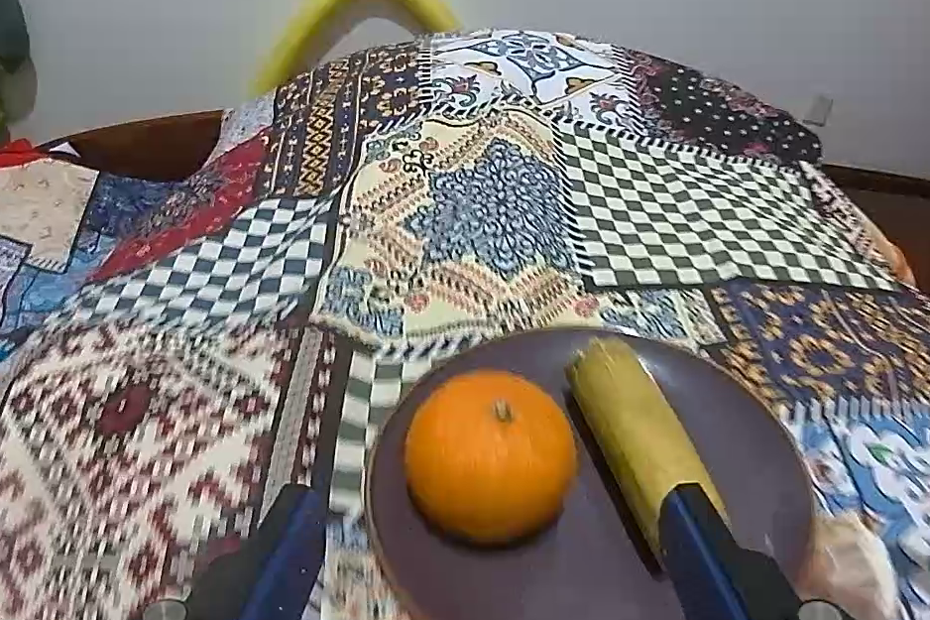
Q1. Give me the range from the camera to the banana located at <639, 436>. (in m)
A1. That's 0.242m.

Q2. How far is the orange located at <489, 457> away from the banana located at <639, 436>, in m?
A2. My estimate is 0.067m.

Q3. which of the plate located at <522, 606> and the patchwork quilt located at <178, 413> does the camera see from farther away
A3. That would be the patchwork quilt.

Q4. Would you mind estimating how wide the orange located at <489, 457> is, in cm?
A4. About 6.5cm.

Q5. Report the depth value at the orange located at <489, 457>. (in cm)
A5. It's about 21.3cm away.

